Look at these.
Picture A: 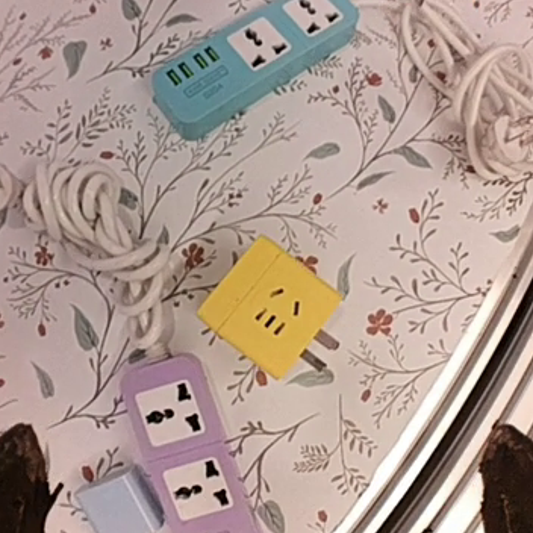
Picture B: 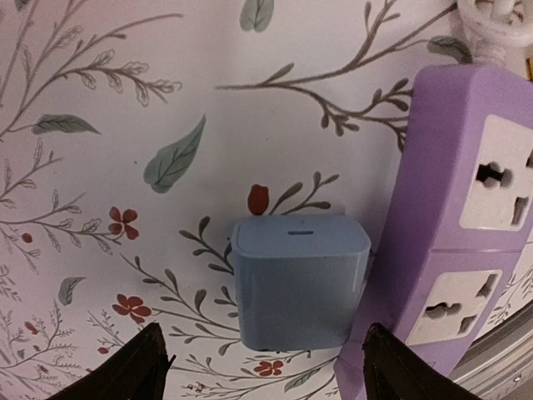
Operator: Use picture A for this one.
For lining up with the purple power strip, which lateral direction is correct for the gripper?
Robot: left
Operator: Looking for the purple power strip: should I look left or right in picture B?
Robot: right
